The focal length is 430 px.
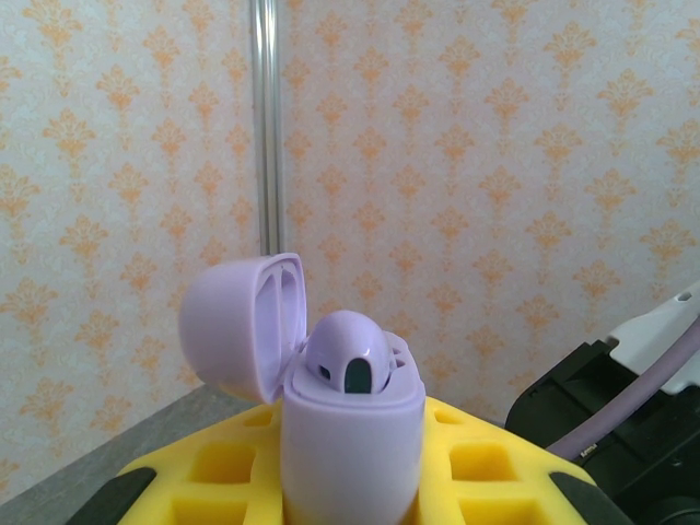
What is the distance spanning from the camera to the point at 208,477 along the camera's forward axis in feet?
0.23

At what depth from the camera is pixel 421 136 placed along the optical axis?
0.67 meters

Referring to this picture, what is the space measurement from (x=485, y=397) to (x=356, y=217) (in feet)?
1.22

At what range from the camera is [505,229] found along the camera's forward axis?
63.9 centimetres

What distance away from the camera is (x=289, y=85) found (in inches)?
29.89

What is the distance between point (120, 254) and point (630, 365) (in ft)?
1.92

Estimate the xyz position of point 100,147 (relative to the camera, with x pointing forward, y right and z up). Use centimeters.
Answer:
(53.6, -30.7, 14.6)

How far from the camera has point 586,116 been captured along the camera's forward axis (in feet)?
1.84

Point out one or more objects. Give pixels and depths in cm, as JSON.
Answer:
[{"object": "lilac case", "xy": [350, 448], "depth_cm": 5.6}]

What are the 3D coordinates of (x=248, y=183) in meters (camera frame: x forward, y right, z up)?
(0.784, -0.175, 0.146)

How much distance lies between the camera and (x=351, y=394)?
6.0 cm

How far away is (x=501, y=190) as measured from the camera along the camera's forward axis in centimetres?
63.2

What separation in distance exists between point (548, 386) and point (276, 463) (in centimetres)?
17.4

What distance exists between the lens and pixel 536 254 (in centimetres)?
62.6

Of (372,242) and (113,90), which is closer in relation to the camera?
(113,90)

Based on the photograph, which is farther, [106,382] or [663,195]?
[106,382]

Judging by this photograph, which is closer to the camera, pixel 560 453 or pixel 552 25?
pixel 560 453

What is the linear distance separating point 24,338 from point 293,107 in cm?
53.3
